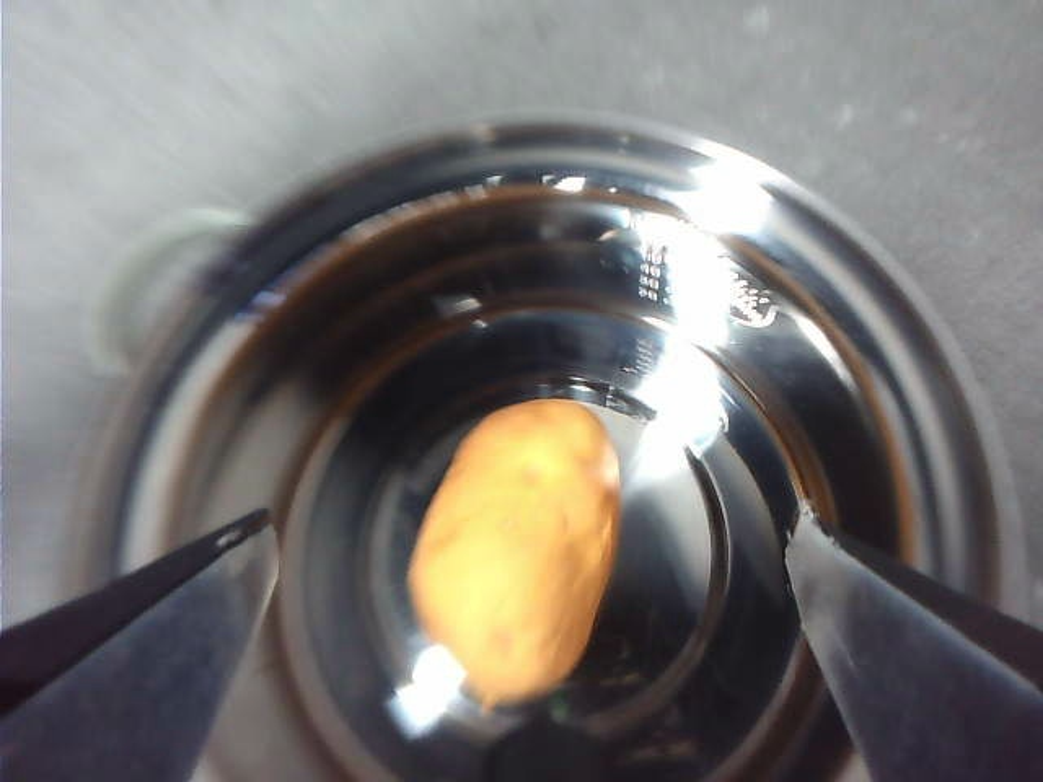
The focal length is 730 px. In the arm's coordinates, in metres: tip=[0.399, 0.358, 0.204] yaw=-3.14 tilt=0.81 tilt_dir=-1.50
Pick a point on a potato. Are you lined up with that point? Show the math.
Potato: pixel (515, 546)
Where the gripper would land if lowered straight down: (547, 597)
Error right in the picture ≈ -0.009 m
Error up in the picture ≈ 0.013 m
Picture right, in the arm's axes = (cos(yaw), sin(yaw)) = (cos(-3.14), sin(-3.14)) = (-1.000, -0.002)
Picture up, in the arm's axes = (-sin(yaw), cos(yaw)) = (0.002, -1.000)
Move = error right × picture right + error up × picture up = -0.009 × (-1.000, -0.002) + 0.013 × (0.002, -1.000) = (0.009, -0.013) m
Target = tip + move = (0.399, 0.358) + (0.009, -0.013) = (0.408, 0.345) m
Length of the move = √(0.009² + (-0.013)²) = 0.016 m
Lined up (within 0.02 m)? 0.016 < 0.02, so yes
